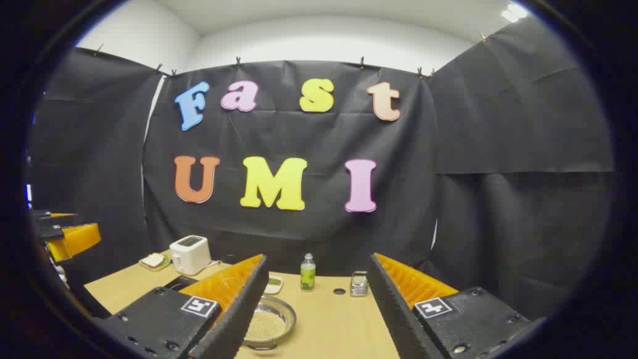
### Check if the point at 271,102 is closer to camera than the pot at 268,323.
No.

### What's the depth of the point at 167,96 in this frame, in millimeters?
1044mm.

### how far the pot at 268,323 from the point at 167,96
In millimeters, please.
1714mm.

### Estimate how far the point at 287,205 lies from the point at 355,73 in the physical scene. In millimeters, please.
1019mm.

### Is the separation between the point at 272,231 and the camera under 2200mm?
Yes.

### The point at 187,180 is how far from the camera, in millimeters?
1022mm.

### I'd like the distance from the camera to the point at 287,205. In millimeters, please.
1050mm.

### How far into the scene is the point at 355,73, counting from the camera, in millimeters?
1090mm.

